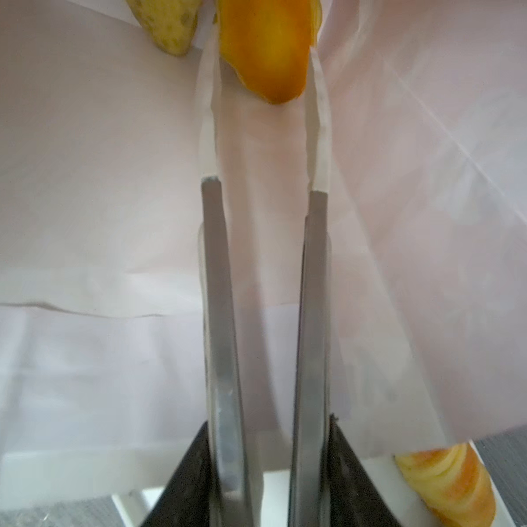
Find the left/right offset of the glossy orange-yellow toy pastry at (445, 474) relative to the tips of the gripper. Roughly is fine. Right by 12 cm
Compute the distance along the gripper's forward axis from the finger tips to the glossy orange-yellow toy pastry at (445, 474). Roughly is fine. 6 cm
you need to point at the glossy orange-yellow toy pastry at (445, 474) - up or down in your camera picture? Down
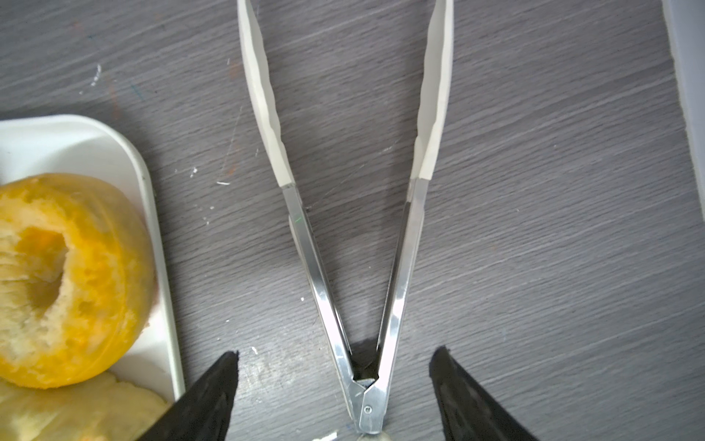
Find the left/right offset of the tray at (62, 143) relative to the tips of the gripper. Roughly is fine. Left by 15 cm
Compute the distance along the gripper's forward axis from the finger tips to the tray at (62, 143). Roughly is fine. 8 cm
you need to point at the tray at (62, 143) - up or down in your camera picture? Up
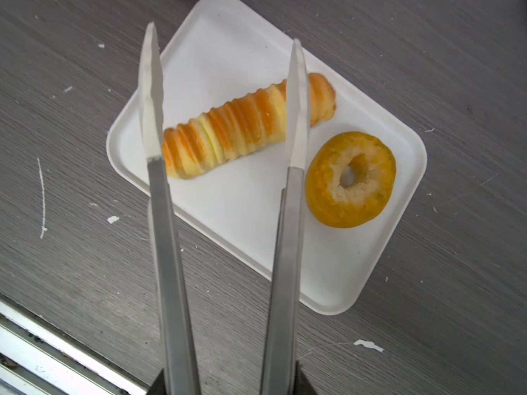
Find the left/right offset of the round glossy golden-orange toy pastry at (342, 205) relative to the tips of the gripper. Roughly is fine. Right by 11 cm
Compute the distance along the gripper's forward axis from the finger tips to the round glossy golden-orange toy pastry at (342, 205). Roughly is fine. 17 cm
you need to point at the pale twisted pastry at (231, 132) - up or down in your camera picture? Up
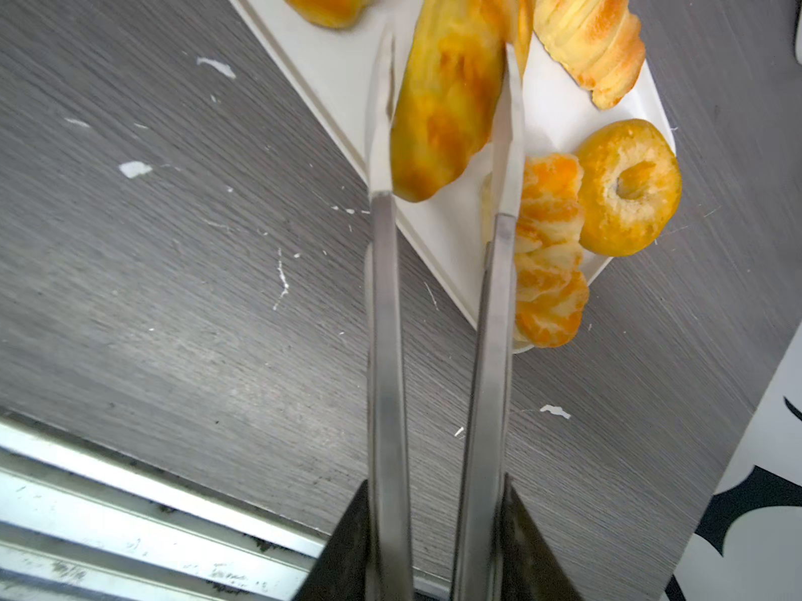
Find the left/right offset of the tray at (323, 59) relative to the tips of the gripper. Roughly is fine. Left by 6 cm
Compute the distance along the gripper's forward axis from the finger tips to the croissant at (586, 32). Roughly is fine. 20 cm
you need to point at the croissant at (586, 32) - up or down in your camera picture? Up
